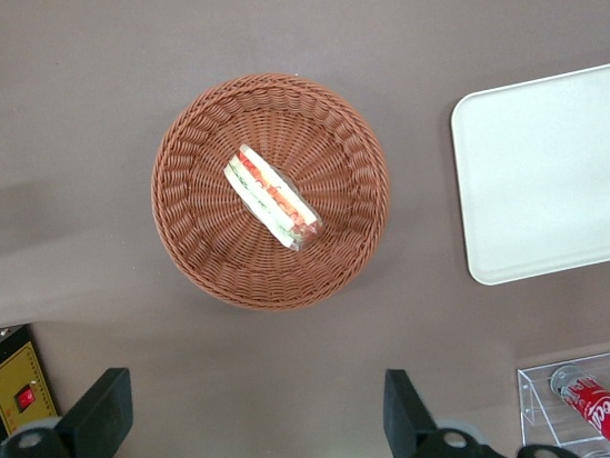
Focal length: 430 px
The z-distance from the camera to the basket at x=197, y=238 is 22.7 inches.
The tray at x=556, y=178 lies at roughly 23.6 inches from the camera.
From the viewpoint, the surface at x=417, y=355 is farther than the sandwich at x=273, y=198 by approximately 6.0 inches.
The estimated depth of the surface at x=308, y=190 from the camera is 22.6 inches.
